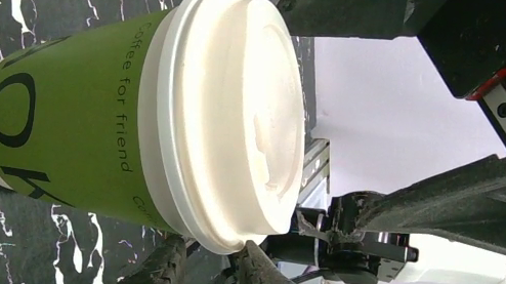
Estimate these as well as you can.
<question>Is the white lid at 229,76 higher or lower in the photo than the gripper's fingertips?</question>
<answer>Higher</answer>
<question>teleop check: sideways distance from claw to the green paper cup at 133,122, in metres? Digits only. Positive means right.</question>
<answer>-0.02</answer>
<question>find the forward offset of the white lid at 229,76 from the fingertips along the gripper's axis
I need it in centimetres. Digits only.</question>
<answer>2</answer>
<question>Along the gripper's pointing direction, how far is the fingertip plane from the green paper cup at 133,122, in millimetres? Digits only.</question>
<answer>14</answer>
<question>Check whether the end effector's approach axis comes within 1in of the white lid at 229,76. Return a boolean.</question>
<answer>False</answer>
